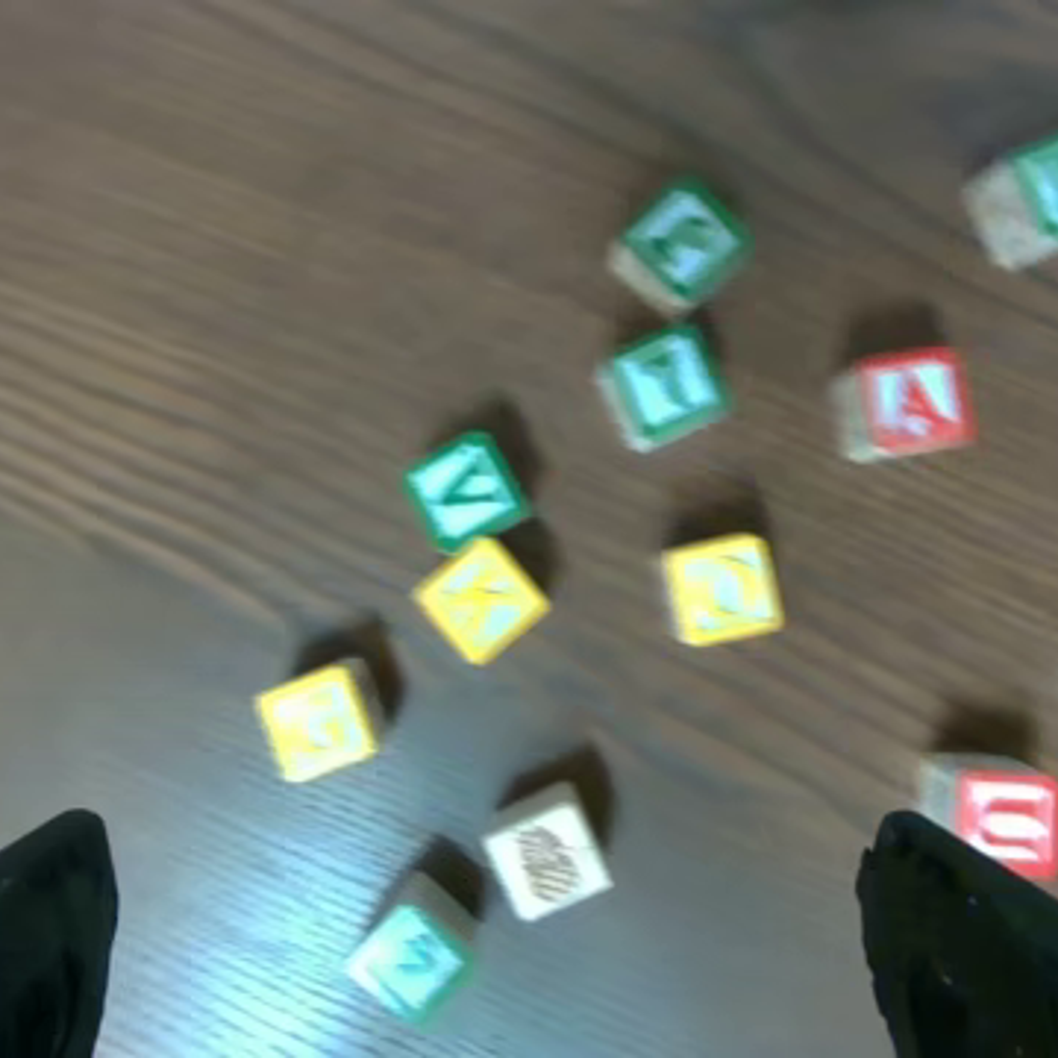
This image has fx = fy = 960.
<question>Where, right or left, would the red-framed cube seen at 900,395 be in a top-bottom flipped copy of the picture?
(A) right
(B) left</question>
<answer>(A) right</answer>
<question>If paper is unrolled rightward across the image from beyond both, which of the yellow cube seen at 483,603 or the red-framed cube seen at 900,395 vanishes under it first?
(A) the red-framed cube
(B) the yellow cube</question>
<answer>(B) the yellow cube</answer>
